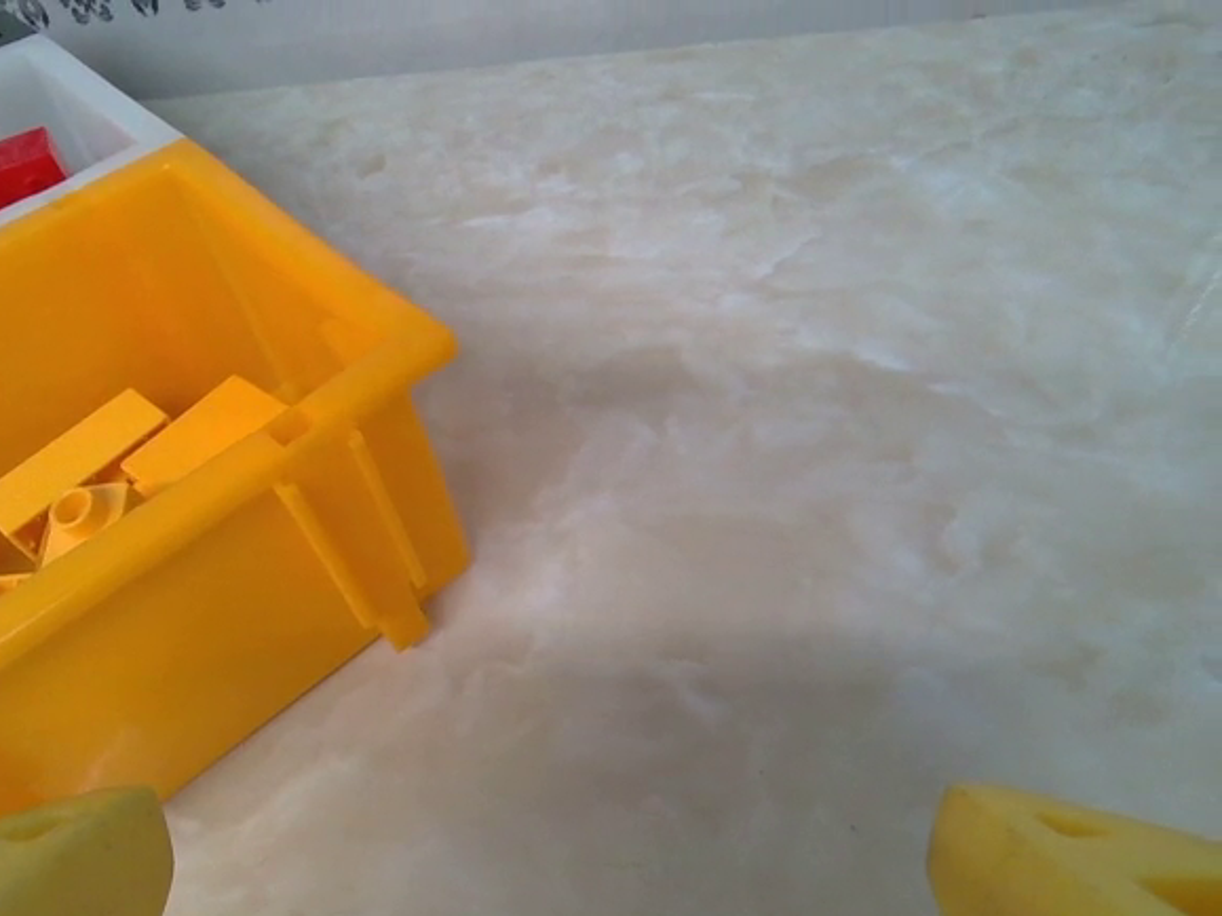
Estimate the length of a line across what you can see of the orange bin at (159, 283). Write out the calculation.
Actual size ≈ 15.8 cm
Opposite edges: (168, 146), (168, 794)
Size in the image = 794 − 146 = 648 px
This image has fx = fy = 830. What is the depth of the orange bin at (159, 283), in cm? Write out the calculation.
Depth = focal length × actual size ÷ size in the image = 830 × 15.8 ÷ 648 = 20.2 cm
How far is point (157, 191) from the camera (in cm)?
20.8
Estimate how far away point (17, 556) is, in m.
0.230
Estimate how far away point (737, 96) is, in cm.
34.6
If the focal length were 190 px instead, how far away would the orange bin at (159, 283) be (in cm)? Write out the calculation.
Depth = focal length × actual size ÷ size in the image = 190 × 15.8 ÷ 648 = 4.6 cm
